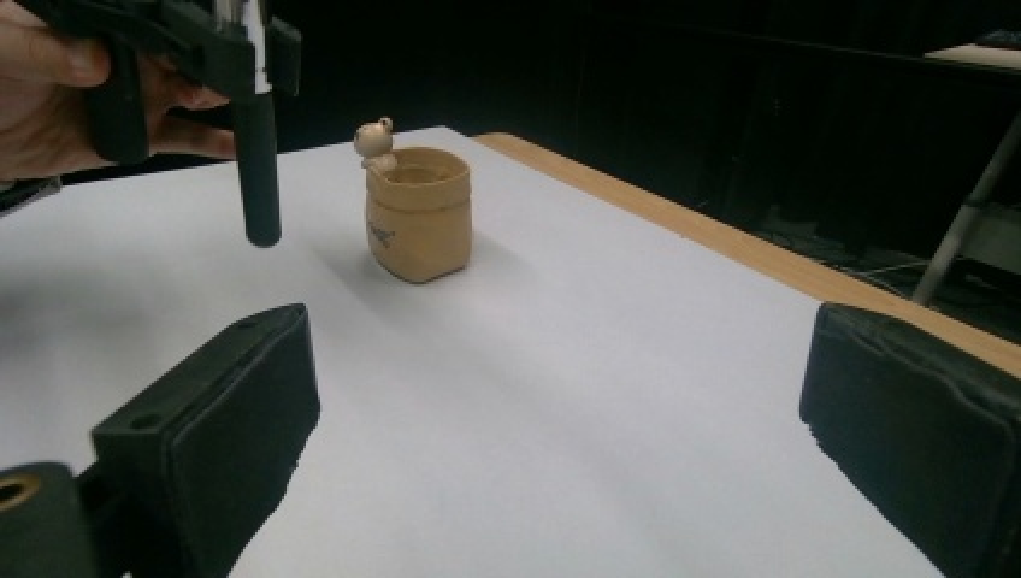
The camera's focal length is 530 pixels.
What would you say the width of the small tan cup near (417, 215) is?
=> About 7.4 cm across.
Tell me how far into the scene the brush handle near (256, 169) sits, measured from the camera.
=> Depth: 23.2 cm.
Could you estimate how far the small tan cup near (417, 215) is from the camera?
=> Approximately 35.2 cm.
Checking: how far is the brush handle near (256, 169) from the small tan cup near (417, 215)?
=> Close to 13.1 cm.
